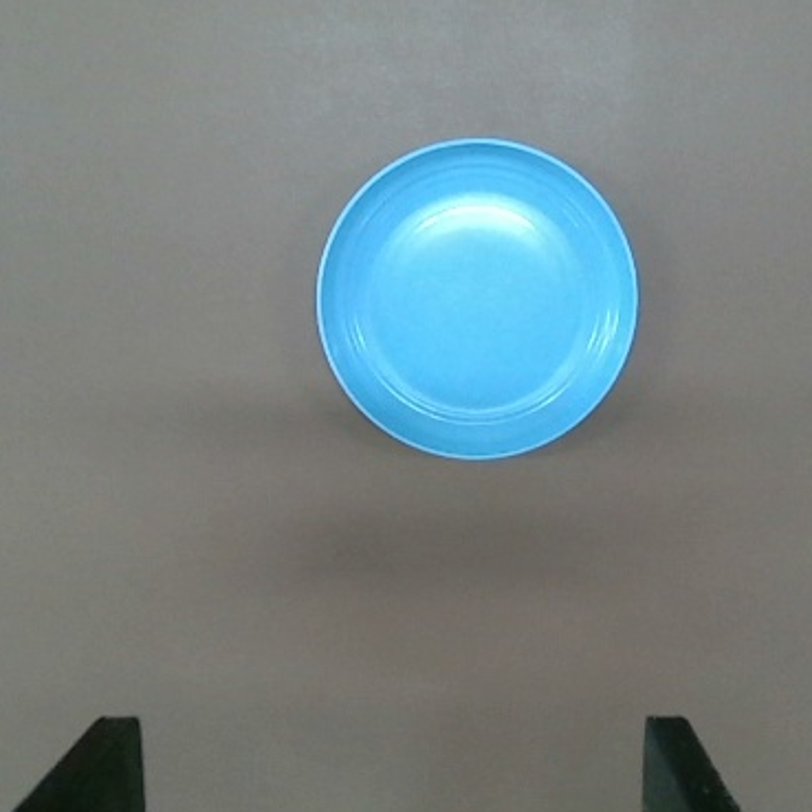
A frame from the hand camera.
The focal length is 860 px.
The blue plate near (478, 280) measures 19.6 centimeters across.
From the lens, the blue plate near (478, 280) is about 53.7 centimeters away.
